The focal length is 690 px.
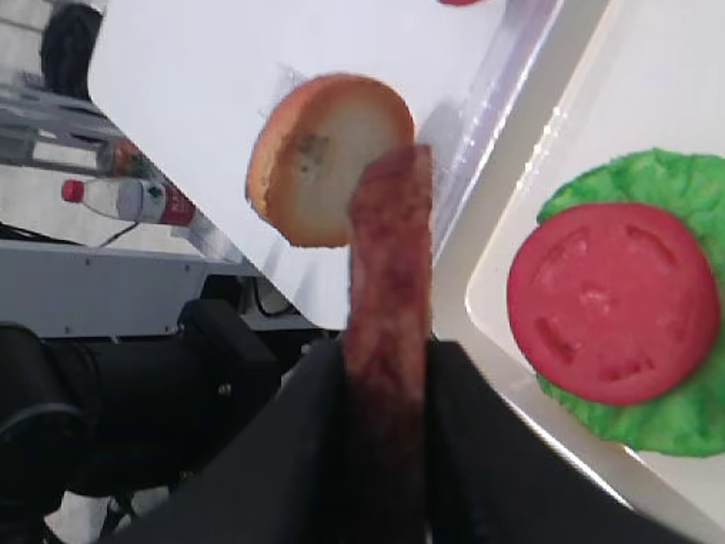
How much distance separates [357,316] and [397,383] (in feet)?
0.039

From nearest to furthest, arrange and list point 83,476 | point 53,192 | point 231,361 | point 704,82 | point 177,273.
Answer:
point 704,82 → point 83,476 → point 231,361 → point 177,273 → point 53,192

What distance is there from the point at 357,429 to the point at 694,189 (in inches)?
8.48

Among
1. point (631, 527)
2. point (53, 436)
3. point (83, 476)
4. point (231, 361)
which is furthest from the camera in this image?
point (231, 361)

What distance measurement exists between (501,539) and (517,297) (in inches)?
9.54

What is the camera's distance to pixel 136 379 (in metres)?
0.451

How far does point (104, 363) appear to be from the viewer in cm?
44.2

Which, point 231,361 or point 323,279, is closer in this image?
point 323,279

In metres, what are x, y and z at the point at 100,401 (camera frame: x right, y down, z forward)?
(-0.155, 0.077, 0.426)

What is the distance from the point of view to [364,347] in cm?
10.4

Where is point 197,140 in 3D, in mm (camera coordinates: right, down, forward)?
(-129, -103, 547)

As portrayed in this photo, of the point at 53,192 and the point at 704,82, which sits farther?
the point at 53,192

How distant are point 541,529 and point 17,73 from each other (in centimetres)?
155.9

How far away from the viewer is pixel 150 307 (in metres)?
1.103

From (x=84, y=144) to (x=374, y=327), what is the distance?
126.9 centimetres

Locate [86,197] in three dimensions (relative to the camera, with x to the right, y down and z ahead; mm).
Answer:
(-409, -111, 1050)

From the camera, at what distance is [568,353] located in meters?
0.284

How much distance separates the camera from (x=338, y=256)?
0.437 m

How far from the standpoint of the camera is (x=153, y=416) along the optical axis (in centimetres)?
45.5

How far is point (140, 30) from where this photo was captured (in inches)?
24.11

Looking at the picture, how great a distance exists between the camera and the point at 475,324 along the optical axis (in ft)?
1.170

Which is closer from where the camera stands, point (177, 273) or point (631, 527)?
point (631, 527)
